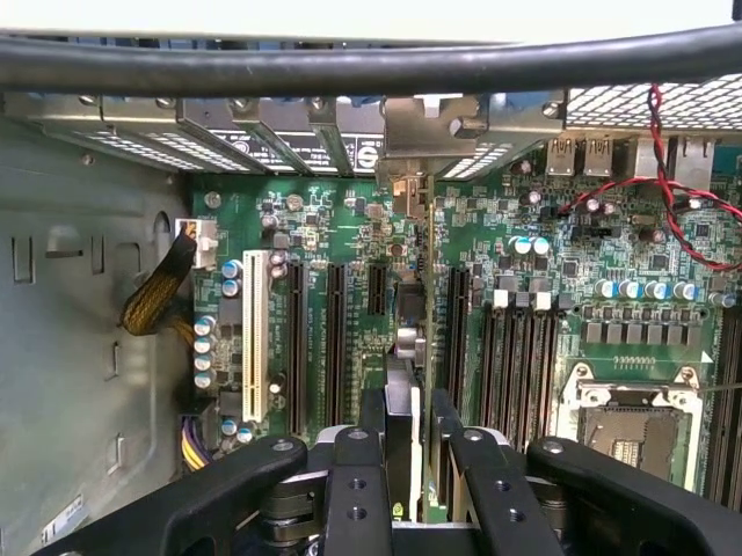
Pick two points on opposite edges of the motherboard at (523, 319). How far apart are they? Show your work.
Real size ≈ 27.6 cm
Edge pixels: (195, 293), (724, 336)
Size in pixels = sqrt((724 - 195)^2 + (336 - 293)^2) = 531 px
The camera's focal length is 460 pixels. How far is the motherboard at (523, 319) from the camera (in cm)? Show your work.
Depth = focal length * real size / size in pixels = 460 * 27.6 / 531 = 23.9 cm
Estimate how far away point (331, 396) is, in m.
0.232
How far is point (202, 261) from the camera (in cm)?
21.3
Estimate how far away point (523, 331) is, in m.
0.233
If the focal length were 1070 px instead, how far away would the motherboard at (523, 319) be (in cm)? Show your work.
Depth = focal length * real size / size in pixels = 1070 * 27.6 / 531 = 55.6 cm
